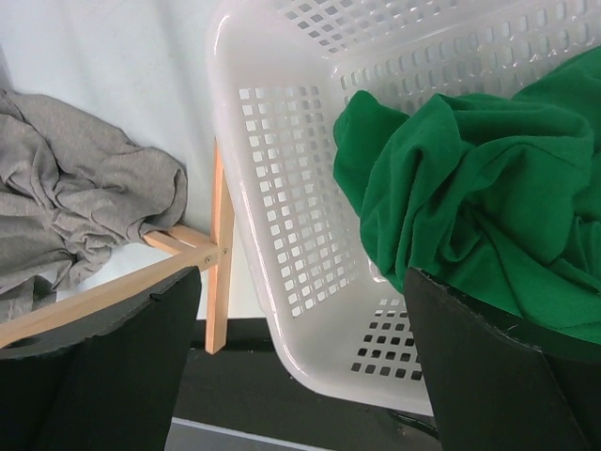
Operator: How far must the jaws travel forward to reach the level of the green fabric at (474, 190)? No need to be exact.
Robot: approx. 3cm
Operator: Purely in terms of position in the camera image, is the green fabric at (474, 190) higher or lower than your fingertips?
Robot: higher
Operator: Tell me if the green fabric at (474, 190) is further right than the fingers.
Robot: yes
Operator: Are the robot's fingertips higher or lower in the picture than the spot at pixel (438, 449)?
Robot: higher
